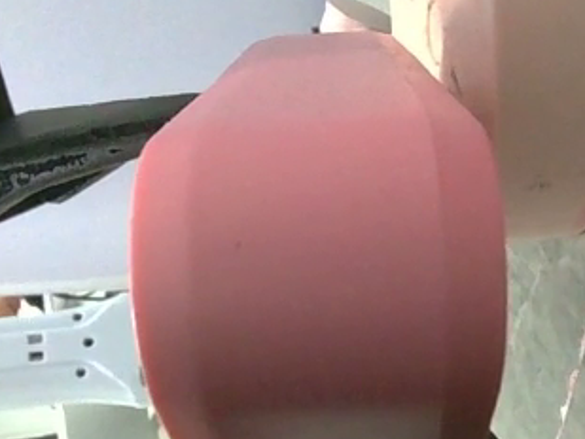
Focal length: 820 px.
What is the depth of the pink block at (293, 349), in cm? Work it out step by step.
Real span ≈ 3.3 cm
Endpoints: (141, 349), (504, 349)
Span in the image = 504 − 141 = 363 px
Depth = focal length × real span / span in the image = 820 × 3.3 / 363 = 7.5 cm
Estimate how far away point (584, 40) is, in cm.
14.7
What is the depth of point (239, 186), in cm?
7.2
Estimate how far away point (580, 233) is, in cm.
18.7
